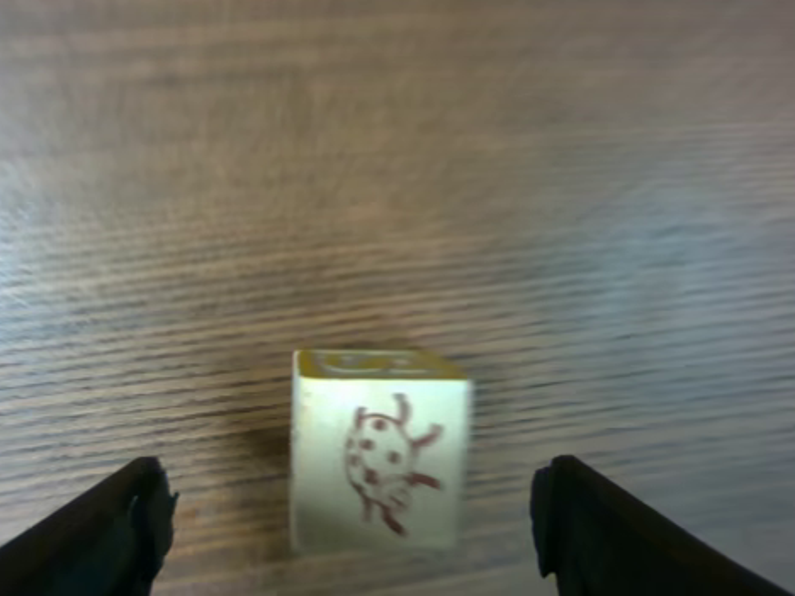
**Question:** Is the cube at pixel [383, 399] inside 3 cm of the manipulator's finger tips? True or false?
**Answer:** true

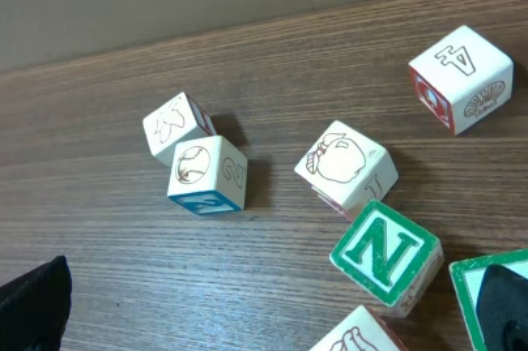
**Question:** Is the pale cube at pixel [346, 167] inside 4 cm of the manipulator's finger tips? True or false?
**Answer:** false

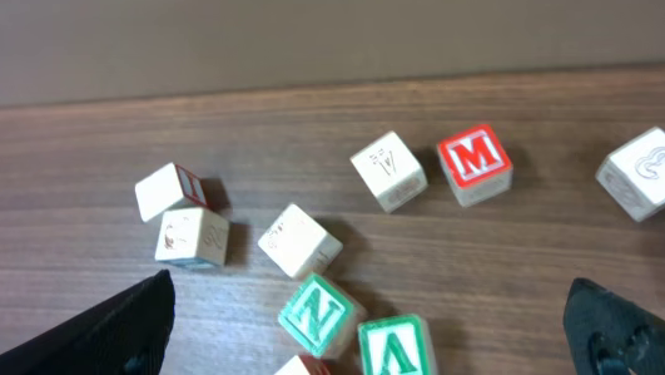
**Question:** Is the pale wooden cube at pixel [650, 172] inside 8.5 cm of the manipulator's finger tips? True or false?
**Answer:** false

